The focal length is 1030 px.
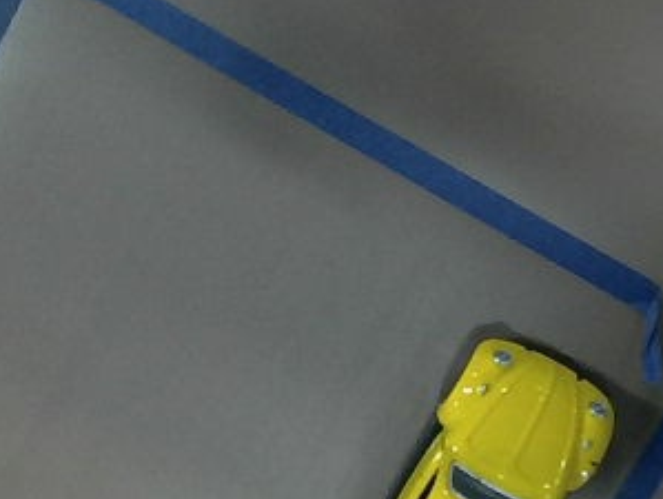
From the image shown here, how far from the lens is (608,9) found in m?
0.295

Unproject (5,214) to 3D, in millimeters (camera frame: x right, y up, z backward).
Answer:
(-100, 11, -333)

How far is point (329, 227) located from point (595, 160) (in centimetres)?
8.4

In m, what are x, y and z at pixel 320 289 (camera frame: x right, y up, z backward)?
(-0.003, -0.012, -0.321)

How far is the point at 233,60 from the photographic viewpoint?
0.314 metres

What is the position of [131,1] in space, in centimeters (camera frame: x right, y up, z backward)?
(-5.9, 7.5, -31.7)

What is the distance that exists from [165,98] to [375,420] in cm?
11.9

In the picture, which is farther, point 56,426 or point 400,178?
point 56,426

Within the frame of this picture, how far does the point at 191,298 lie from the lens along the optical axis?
1.074 ft

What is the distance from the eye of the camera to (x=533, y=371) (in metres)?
0.295

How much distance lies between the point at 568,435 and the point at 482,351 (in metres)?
0.035

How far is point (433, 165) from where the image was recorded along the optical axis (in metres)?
0.310

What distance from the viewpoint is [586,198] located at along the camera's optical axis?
11.97 inches

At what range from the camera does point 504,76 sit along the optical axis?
30.3 centimetres

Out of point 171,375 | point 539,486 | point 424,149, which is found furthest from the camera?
point 171,375

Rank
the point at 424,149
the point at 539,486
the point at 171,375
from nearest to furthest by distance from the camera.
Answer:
the point at 539,486
the point at 424,149
the point at 171,375

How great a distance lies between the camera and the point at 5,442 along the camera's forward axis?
13.52 inches

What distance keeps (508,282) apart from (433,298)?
24 millimetres

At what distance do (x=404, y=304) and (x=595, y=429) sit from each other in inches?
2.72

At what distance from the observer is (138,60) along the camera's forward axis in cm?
31.9

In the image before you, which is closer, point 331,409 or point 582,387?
point 582,387

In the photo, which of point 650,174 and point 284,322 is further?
point 284,322

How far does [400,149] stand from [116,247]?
9.3 cm
